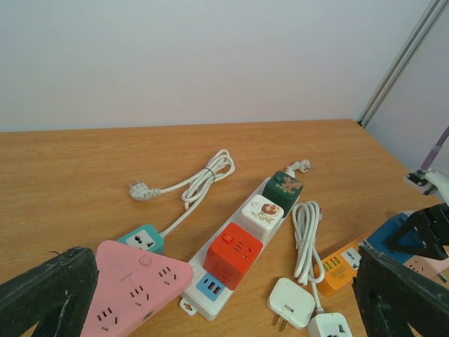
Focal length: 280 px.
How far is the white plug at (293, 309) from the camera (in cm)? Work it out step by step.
True size ≈ 6.4 cm
Endpoints: (269, 296), (309, 318)
Size in pixels = √((309 - 269)² + (318 - 296)²) = 46 px
Depth = focal length · true size / size in pixels = 280 · 6.4 / 46 = 39.0 cm
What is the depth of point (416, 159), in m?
0.791
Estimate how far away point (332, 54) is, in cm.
71.5
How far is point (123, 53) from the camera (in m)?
0.546
